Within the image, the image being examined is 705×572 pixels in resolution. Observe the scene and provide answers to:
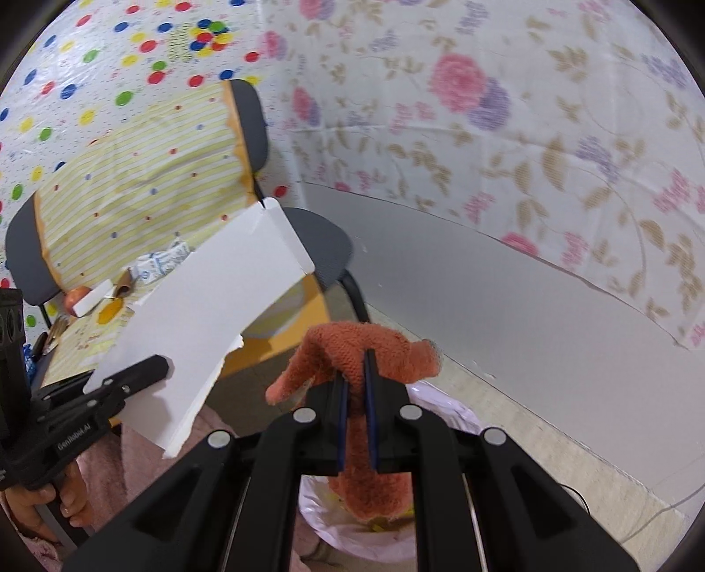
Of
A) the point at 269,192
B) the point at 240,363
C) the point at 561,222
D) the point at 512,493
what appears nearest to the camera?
the point at 512,493

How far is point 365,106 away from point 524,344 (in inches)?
24.11

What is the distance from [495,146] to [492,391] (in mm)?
587

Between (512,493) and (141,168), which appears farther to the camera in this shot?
(141,168)

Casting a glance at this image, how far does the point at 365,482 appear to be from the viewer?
9.8 centimetres

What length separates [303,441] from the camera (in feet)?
0.232

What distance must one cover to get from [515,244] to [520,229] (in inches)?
1.20

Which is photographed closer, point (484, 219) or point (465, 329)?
point (484, 219)

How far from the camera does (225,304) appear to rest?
183 mm

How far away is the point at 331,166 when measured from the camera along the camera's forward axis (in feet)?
2.283

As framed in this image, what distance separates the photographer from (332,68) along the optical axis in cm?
47.2

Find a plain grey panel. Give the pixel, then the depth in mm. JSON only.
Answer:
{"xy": [484, 299], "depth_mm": 522}

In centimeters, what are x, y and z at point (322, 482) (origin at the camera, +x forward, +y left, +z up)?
(34.6, 4.5, -28.6)

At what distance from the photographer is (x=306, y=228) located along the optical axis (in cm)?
41.3

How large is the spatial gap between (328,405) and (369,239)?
69.1cm

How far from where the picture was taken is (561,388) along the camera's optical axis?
433 mm

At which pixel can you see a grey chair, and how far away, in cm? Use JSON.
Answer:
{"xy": [326, 246], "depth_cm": 35.9}

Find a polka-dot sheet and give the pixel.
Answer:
(88, 66)

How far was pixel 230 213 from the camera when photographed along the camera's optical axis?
0.565 meters

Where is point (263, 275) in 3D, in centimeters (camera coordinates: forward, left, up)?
(20.0, 6.7, 1.7)
